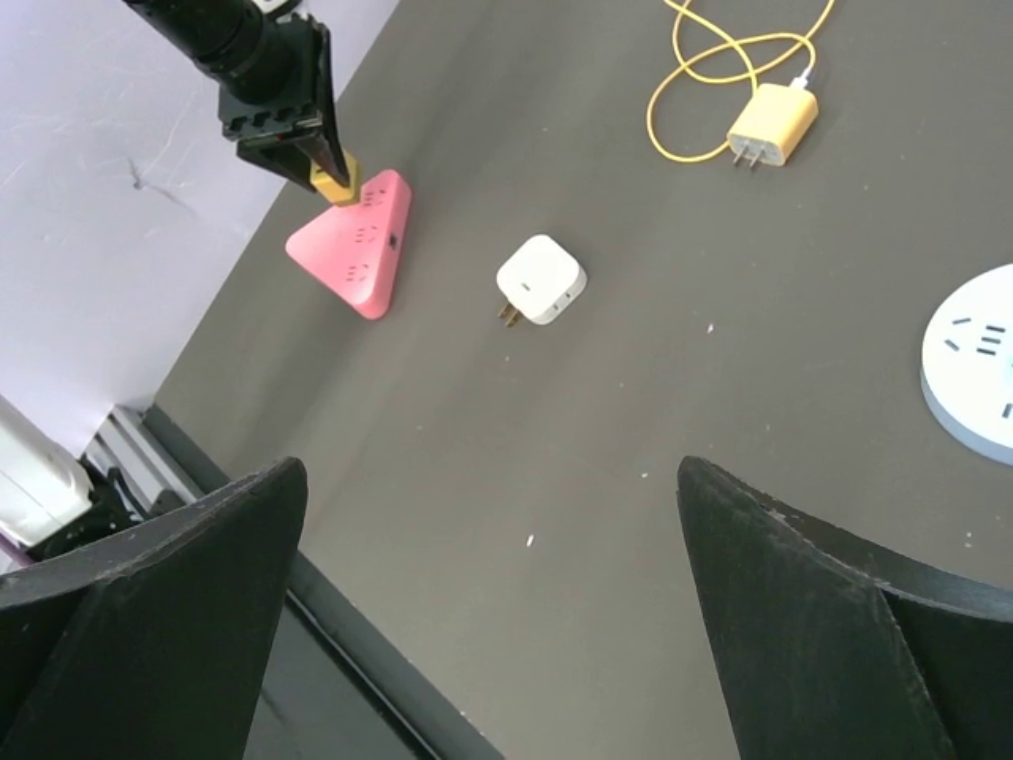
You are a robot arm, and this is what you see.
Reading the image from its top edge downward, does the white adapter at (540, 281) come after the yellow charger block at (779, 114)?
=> yes
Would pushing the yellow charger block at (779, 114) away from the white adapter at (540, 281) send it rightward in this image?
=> yes
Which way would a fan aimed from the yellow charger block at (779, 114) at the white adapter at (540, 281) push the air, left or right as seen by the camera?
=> left
